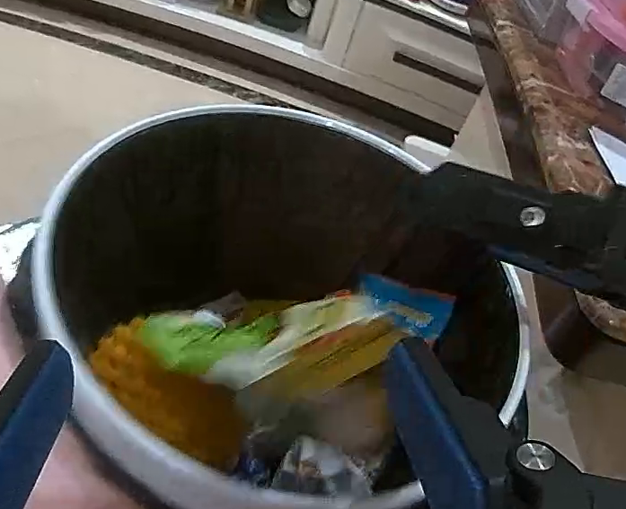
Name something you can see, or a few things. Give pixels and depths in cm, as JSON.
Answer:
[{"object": "trash bin", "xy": [176, 484], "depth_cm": 14.7}, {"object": "green juice pouch", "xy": [197, 341], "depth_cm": 20.6}]

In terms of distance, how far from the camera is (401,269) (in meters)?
0.299

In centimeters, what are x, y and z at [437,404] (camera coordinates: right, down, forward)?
(2.3, 2.7, 9.7)

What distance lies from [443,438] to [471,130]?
0.828 m

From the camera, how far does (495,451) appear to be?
8.4 centimetres

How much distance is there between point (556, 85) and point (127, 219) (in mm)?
518

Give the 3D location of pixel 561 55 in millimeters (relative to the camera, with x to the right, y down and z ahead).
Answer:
(314, -233, 602)

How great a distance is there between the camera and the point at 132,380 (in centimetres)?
19.8

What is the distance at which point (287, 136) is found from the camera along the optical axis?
0.927ft

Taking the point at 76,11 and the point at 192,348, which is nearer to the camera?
the point at 192,348

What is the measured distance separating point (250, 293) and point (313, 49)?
93.8 cm

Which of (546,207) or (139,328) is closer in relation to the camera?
(546,207)

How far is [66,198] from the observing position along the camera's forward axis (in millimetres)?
196

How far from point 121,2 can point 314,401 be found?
121.0cm

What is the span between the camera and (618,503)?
7.3cm

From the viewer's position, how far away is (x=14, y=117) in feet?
3.076

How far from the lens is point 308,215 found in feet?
1.024

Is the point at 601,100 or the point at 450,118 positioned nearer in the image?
the point at 601,100
